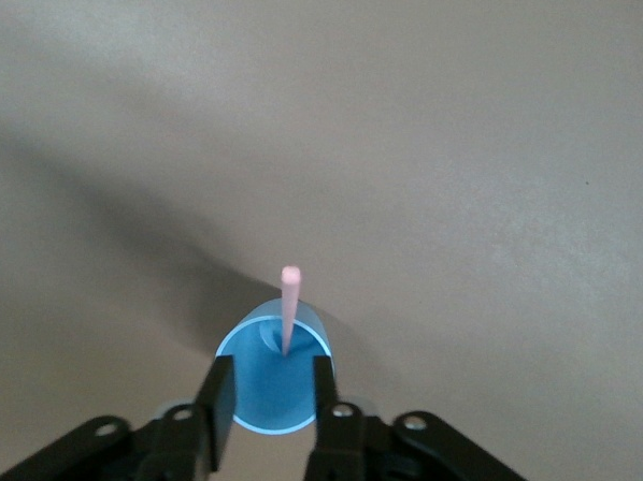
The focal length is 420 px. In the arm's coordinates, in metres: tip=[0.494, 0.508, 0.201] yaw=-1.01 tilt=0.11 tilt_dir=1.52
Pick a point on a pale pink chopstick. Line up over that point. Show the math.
Pale pink chopstick: pixel (288, 328)
Spot straight below the gripper: (307, 281)
Gap right in the image: about -0.010 m
Gap up in the image: about -0.024 m
Image right, in the arm's axes = (cos(yaw), sin(yaw)) = (cos(-1.01), sin(-1.01)) = (0.532, -0.847)
Image up, in the arm's axes = (-sin(yaw), cos(yaw)) = (0.847, 0.532)
Move = gap right * image right + gap up * image up = -0.010 * (0.532, -0.847) + (-0.024) * (0.847, 0.532) = (-0.026, -0.004) m
New position = tip + move = (0.494, 0.508) + (-0.026, -0.004) = (0.468, 0.504) m
Length of the move = sqrt((-0.026)^2 + (-0.004)^2) = 0.026 m
Lined up already (within 0.02 m)? 0.026 >= 0.02, so no
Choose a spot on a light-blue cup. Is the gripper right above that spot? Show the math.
Light-blue cup: pixel (275, 397)
Spot straight below the gripper: (307, 281)
Gap right in the image: about -0.020 m
Gap up in the image: about -0.076 m
Image right, in the arm's axes = (cos(yaw), sin(yaw)) = (cos(-1.01), sin(-1.01)) = (0.532, -0.847)
Image up, in the arm's axes = (-sin(yaw), cos(yaw)) = (0.847, 0.532)
Move = gap right * image right + gap up * image up = -0.020 * (0.532, -0.847) + (-0.076) * (0.847, 0.532) = (-0.075, -0.023) m
New position = tip + move = (0.494, 0.508) + (-0.075, -0.023) = (0.419, 0.485) m
Length of the move = sqrt((-0.075)^2 + (-0.023)^2) = 0.078 m
Lined up (within 0.02 m)? 0.078 >= 0.02, so no
